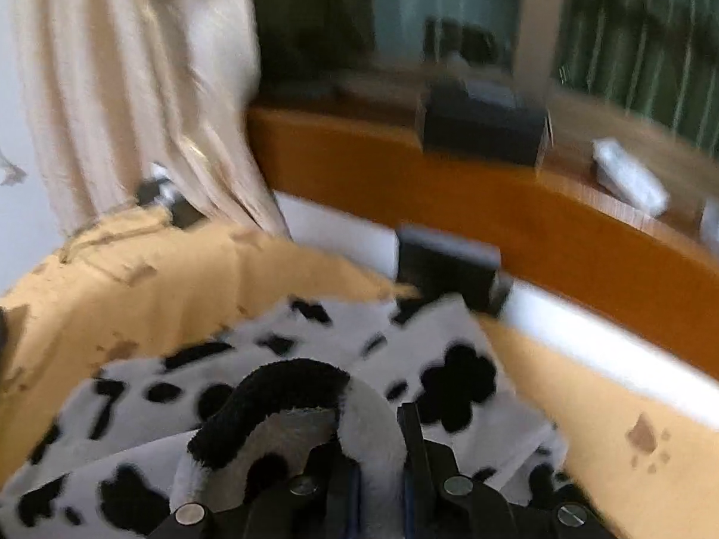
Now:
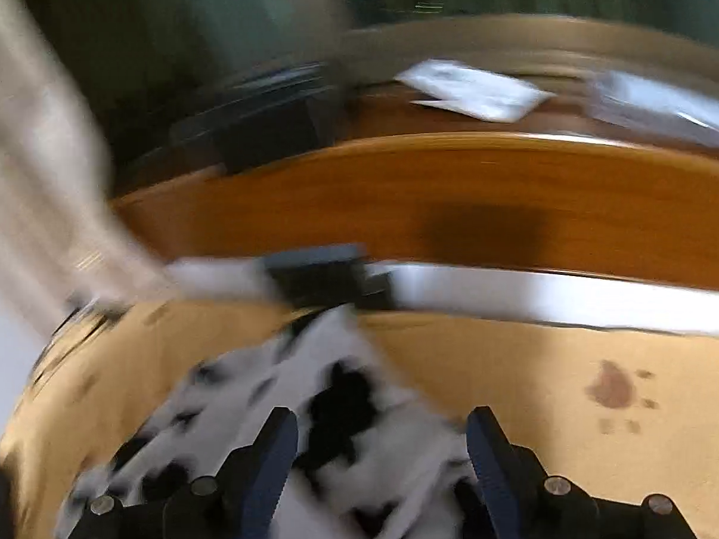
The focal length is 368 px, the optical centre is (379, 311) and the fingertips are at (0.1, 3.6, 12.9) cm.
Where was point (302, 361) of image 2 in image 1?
[426, 330]
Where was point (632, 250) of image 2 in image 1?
[690, 336]
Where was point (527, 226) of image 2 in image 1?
[630, 292]
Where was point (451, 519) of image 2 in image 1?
[524, 496]
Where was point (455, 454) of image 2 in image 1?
[545, 444]
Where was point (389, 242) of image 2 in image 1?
[521, 261]
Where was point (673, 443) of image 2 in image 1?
[676, 493]
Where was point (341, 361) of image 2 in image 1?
[469, 343]
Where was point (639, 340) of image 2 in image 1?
[668, 407]
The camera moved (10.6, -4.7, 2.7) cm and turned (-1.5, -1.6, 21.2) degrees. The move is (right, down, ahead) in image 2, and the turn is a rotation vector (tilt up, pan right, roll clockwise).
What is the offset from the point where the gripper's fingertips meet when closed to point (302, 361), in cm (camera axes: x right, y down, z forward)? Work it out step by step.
Match in image 1: (426, 330)
Lens distortion: small
Without the rotation = (426, 330) rotated by (1.5, 1.6, -21.2) degrees = (438, 300)
Parallax in x = 438 - 302 = 136 px
Pixels from centre = 438 - 379 = 59 px
Depth = (focal length × move right - pixels from centre × move ahead) / parallax = (368 × 10.6 - 59 × 2.7) / 136 = (3900.8 - 159.3) / 136 = 3741.5 / 136 = 27.5 cm
Right of the camera ≈ -5.9 cm
Down from the camera ≈ 3.8 cm
Offset = (right, down, depth) - fingertips = (-5.9, 3.8, 27.5) - (0.1, 3.6, 12.9) = (-6.0, 0.2, 14.6) cm
Would closing now pinch that exact spot? no
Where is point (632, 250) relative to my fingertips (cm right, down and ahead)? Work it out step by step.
Match in image 1: (690, 336)
Lens distortion: too large to triangulate
Estimated depth ≈ 21.6 cm
Right of the camera ≈ 18.2 cm
Down from the camera ≈ -4.4 cm
Offset = (right, down, depth) - fingertips = (18.2, -4.4, 21.6) - (0.1, 3.6, 12.9) = (18.1, -8.0, 8.7) cm
Would closing now pinch that exact spot? no
